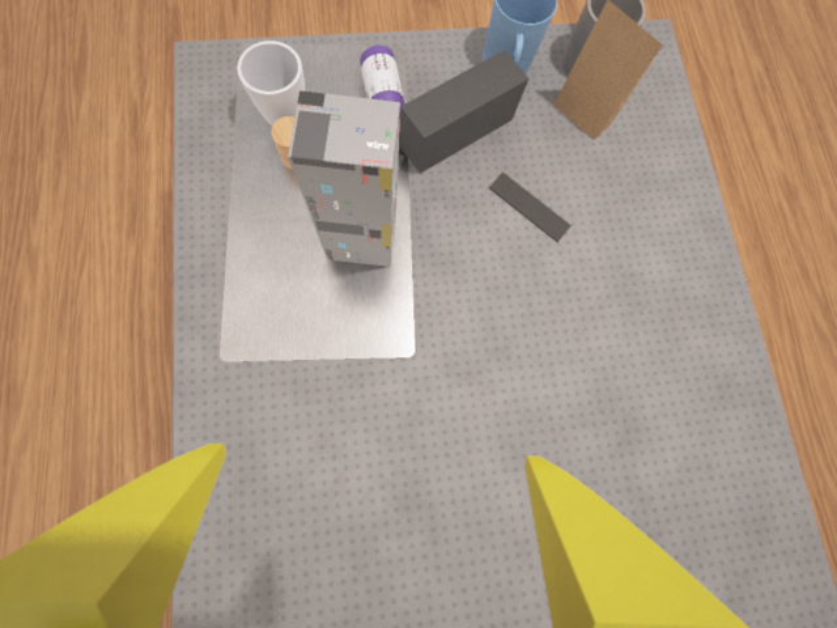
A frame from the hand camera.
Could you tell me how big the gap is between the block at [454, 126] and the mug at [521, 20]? approx. 0.009 metres
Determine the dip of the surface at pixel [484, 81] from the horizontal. approx. 0°
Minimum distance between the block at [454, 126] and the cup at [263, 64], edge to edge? approx. 0.134 metres
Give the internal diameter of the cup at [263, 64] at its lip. approx. 0.073 metres
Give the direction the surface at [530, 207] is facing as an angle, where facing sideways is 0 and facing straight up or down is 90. approx. 89°
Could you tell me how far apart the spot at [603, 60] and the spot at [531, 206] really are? approx. 0.202 metres
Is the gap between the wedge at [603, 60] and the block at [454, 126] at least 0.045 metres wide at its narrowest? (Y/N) Y
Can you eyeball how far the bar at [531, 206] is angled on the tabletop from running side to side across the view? approx. 40°
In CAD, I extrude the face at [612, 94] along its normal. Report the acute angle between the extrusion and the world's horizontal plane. approx. 0°
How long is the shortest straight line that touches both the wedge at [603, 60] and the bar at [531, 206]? approx. 0.142 metres
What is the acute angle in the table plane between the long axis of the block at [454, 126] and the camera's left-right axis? approx. 34°
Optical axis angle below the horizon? approx. 76°
